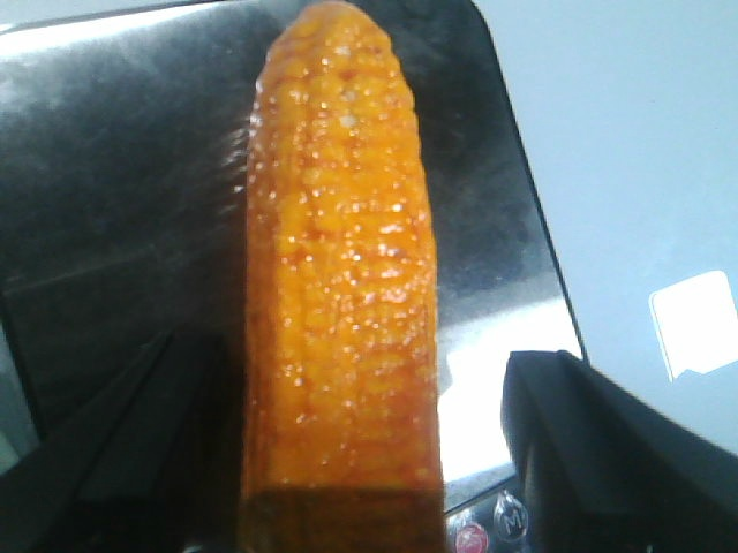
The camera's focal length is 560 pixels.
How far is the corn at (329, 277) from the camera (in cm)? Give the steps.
True span ≈ 3.6 cm
Endpoints: (247, 277), (435, 277)
Span in pixels = 435 − 247 = 188 px
Distance from the camera = focal length × true span ÷ span in pixels = 560 × 3.6 ÷ 188 = 10.7 cm
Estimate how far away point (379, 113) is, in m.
0.108
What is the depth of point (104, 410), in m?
0.085
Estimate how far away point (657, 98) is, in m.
0.229
